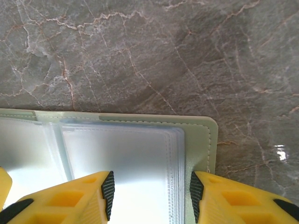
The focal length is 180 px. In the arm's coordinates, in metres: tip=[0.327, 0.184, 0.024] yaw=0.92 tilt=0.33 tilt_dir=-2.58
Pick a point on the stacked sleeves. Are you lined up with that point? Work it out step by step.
Stacked sleeves: pixel (122, 154)
Where the gripper would land: (154, 174)
Gap right in the picture: about -0.017 m
Gap up in the picture: about 0.009 m
Picture right, in the arm's axes = (cos(yaw), sin(yaw)) = (cos(0.92), sin(0.92)) = (0.606, 0.796)
Picture up, in the arm's axes = (-sin(yaw), cos(yaw)) = (-0.796, 0.606)
Move = gap right * picture right + gap up * picture up = -0.017 * (0.606, 0.796) + 0.009 * (-0.796, 0.606) = (-0.017, -0.008) m
New position = tip + move = (0.327, 0.184) + (-0.017, -0.008) = (0.310, 0.176) m
Distance to move = sqrt((-0.017)^2 + (-0.008)^2) = 0.019 m
Lined up (within 0.02 m)? 0.019 < 0.02, so yes
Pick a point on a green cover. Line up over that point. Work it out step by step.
Green cover: pixel (201, 140)
Where the gripper would land: (154, 174)
Gap right in the picture: about 0.022 m
Gap up in the picture: about 0.022 m
Picture right, in the arm's axes = (cos(yaw), sin(yaw)) = (cos(0.92), sin(0.92)) = (0.606, 0.796)
Picture up, in the arm's axes = (-sin(yaw), cos(yaw)) = (-0.796, 0.606)
Move = gap right * picture right + gap up * picture up = 0.022 * (0.606, 0.796) + 0.022 * (-0.796, 0.606) = (-0.004, 0.031) m
New position = tip + move = (0.327, 0.184) + (-0.004, 0.031) = (0.323, 0.215) m
Distance to move = sqrt((-0.004)^2 + 0.031^2) = 0.031 m
Already lined up (within 0.02 m)? 0.031 >= 0.02, so no
